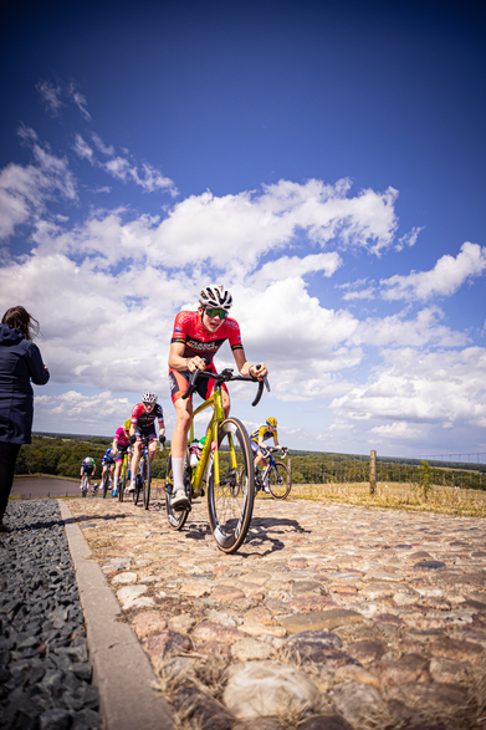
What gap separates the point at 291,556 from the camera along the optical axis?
3.43 meters

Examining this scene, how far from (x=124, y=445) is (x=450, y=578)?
35.4ft

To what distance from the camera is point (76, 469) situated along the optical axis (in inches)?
2181

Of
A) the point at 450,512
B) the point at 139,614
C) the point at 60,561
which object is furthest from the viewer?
the point at 450,512

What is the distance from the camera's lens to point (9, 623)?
1862 millimetres

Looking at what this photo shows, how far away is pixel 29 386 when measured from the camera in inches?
181

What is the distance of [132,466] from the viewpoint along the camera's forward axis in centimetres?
877

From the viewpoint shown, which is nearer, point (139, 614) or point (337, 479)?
point (139, 614)

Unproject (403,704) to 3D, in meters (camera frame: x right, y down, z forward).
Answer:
(0.55, 1.17, 1.21)

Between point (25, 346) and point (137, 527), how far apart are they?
9.99 feet

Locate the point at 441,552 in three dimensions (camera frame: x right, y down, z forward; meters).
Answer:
(2.01, 1.90, 3.57)

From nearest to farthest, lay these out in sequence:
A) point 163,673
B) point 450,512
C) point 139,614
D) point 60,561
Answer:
1. point 163,673
2. point 139,614
3. point 60,561
4. point 450,512

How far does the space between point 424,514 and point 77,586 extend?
7571mm

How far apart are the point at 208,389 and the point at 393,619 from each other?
3.20m

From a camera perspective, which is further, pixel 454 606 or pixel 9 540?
pixel 9 540

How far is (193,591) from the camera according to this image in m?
2.40

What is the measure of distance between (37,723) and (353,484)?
13926 mm

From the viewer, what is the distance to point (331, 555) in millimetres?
3508

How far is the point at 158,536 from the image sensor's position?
4.58m

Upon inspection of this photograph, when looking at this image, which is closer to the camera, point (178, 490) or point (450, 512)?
point (178, 490)

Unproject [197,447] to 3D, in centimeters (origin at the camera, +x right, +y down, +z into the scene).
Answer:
(-59, 106, 452)

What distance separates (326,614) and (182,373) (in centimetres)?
301

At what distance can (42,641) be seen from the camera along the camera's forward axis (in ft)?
5.53
